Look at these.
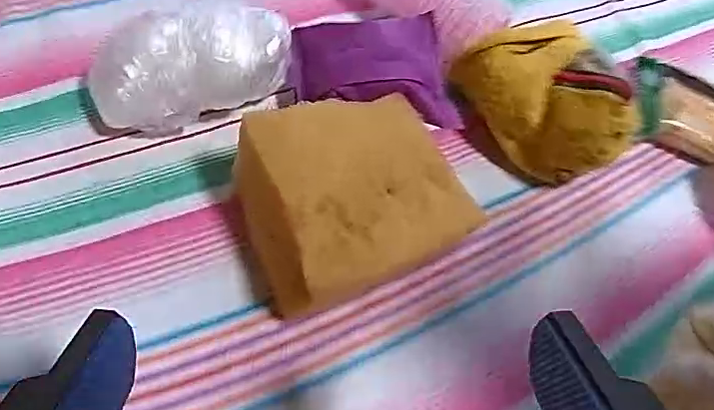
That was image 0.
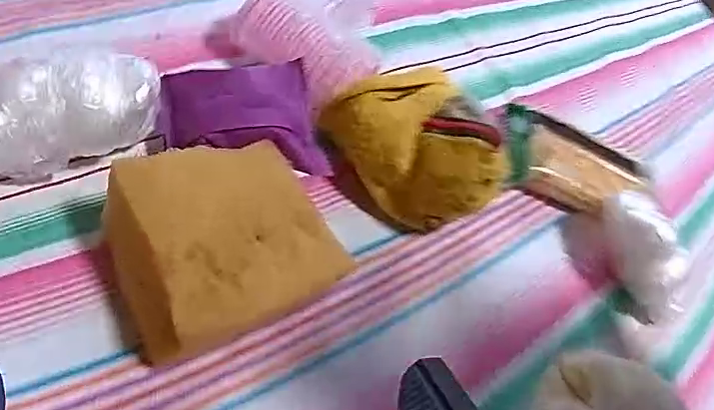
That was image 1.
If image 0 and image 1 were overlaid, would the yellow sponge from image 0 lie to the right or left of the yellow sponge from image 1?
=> Right
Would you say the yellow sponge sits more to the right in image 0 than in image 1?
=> Yes
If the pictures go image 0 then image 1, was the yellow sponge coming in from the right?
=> Yes
